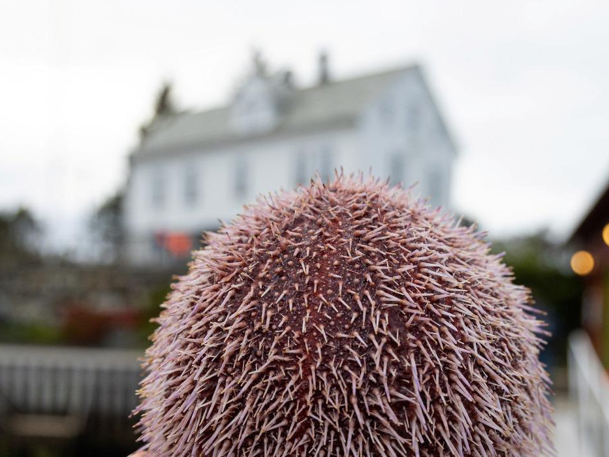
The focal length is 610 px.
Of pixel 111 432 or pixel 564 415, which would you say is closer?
pixel 564 415

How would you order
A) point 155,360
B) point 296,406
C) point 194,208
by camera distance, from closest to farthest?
point 296,406 < point 155,360 < point 194,208

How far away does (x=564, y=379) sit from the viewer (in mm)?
9037

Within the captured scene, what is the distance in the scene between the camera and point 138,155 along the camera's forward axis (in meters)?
4.54

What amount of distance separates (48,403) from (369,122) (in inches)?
237

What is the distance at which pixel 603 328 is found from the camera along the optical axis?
36.0ft

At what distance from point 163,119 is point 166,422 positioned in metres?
5.41

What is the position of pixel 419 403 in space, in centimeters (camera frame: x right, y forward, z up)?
(12, 62, -18)

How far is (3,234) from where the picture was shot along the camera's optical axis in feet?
43.4

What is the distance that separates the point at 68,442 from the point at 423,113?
5796mm

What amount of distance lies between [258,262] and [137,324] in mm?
8956

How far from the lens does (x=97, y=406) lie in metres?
7.00

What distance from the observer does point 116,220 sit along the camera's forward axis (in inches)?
355

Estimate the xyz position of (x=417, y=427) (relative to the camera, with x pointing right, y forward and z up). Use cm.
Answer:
(12, 63, -21)

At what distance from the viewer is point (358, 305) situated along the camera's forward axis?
63 centimetres

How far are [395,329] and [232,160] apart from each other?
304cm

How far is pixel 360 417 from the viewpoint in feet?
2.01

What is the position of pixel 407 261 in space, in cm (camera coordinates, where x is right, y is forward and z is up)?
(11, 66, -4)

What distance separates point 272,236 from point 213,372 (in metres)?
0.16

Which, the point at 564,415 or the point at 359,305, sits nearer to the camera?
the point at 359,305

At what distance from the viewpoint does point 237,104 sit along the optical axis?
3.71m

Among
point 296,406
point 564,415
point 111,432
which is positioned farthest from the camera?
point 111,432

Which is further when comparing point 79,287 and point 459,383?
point 79,287
